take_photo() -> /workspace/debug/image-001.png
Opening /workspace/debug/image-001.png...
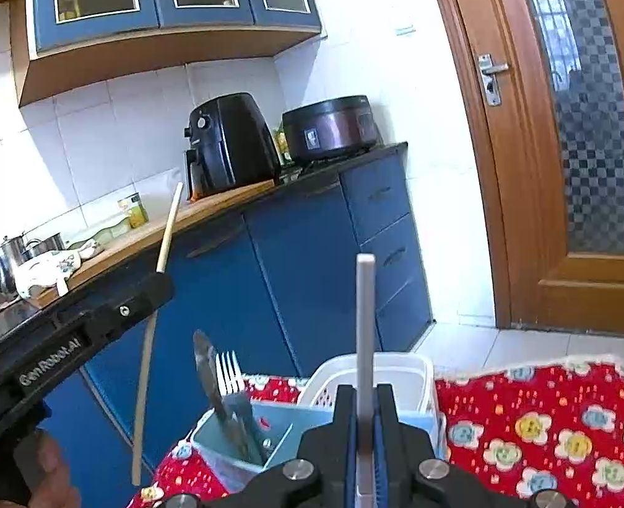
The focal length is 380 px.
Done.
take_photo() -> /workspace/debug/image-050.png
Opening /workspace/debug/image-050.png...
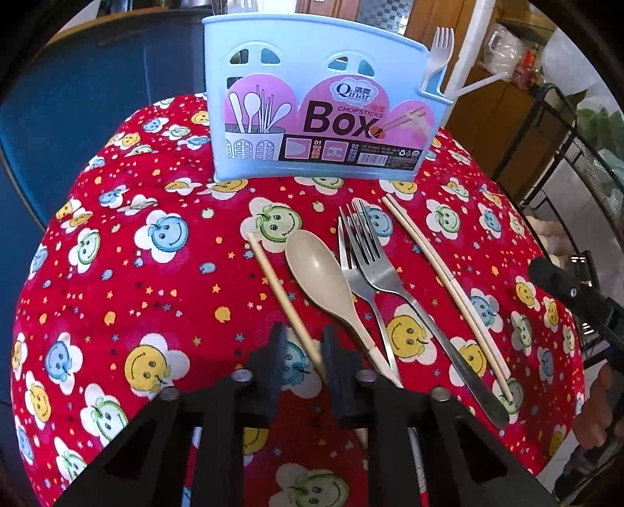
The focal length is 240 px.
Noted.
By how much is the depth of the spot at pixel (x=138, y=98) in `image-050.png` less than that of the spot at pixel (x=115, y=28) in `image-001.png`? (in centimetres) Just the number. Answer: 34.8
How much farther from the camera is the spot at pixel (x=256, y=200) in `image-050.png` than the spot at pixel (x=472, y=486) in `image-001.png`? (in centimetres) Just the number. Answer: 9.3
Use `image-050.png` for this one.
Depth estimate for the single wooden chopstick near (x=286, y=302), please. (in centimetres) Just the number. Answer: 13.1
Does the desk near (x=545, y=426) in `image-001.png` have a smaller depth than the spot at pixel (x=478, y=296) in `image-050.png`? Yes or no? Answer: no
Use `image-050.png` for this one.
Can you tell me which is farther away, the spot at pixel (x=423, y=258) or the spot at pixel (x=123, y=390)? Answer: spot at pixel (x=423, y=258)
